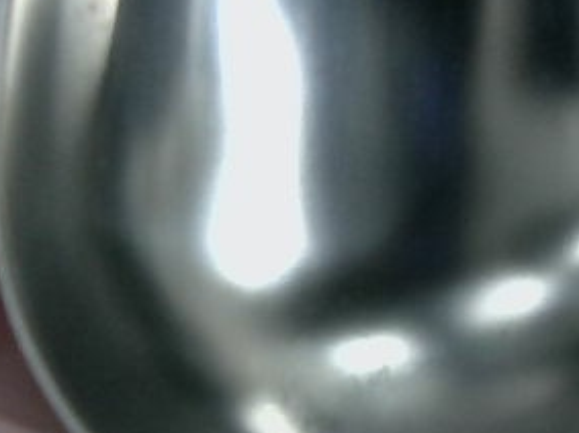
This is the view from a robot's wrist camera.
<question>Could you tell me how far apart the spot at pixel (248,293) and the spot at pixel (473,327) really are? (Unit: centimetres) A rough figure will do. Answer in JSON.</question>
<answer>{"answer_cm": 3}</answer>
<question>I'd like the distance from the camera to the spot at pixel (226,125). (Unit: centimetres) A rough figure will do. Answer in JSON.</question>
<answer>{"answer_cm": 13}</answer>
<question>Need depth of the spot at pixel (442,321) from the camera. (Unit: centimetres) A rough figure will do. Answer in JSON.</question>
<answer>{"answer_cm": 13}</answer>
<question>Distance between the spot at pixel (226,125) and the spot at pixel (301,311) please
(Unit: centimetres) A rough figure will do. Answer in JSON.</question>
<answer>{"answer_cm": 3}</answer>
